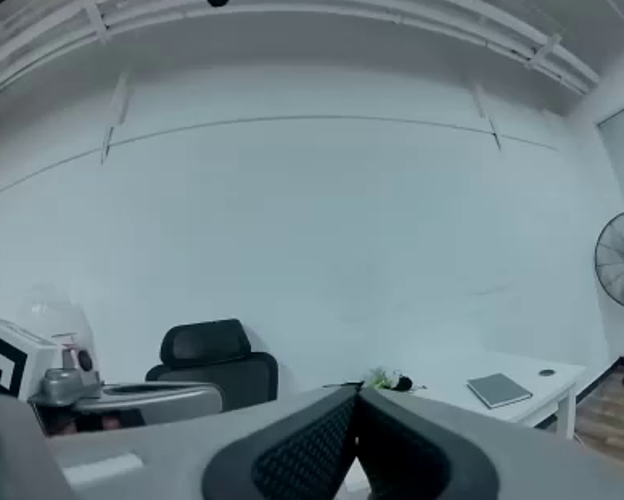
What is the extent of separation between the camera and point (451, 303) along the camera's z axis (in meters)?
1.090

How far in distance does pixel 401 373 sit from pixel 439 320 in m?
0.331

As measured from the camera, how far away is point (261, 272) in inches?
42.35

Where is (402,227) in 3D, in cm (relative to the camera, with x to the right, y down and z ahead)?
(44.8, -11.8, 115.5)

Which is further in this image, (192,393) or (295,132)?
(295,132)

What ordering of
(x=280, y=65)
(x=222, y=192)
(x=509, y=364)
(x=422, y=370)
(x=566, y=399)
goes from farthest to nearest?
(x=280, y=65) > (x=222, y=192) > (x=422, y=370) > (x=509, y=364) > (x=566, y=399)

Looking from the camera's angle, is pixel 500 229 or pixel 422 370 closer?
pixel 422 370

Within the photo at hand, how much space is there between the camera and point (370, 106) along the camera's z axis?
4.277 feet

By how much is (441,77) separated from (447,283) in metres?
1.508

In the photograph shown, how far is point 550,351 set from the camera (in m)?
1.053

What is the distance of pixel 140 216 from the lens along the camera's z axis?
109.9 cm

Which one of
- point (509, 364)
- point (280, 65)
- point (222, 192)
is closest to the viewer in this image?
point (509, 364)

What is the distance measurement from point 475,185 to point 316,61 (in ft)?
4.131

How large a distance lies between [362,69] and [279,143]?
802 millimetres

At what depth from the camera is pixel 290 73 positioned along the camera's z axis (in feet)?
4.356

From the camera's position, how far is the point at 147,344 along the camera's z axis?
38.68 inches

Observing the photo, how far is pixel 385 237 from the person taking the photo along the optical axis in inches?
44.82

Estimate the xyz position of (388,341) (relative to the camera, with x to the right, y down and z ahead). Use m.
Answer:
(0.345, 0.426, 1.038)

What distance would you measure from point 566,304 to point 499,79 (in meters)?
1.987

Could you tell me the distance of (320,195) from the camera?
116.3cm

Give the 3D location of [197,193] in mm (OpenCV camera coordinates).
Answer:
(-547, -267, 1135)

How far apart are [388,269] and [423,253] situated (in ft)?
0.705

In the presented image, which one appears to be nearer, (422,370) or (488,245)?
(422,370)
